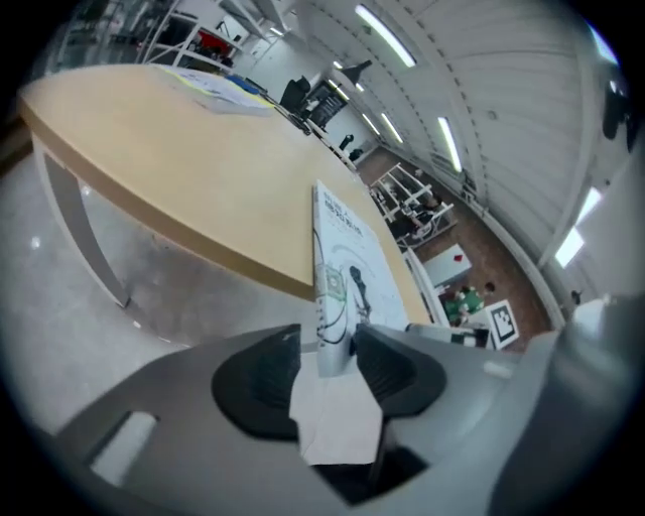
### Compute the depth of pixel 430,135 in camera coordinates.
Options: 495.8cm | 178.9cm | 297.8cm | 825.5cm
297.8cm

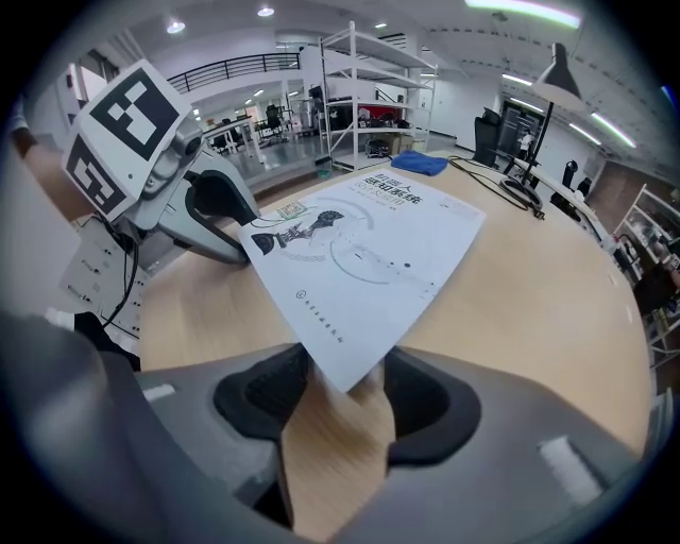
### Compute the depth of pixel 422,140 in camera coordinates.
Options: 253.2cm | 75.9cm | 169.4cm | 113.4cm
253.2cm

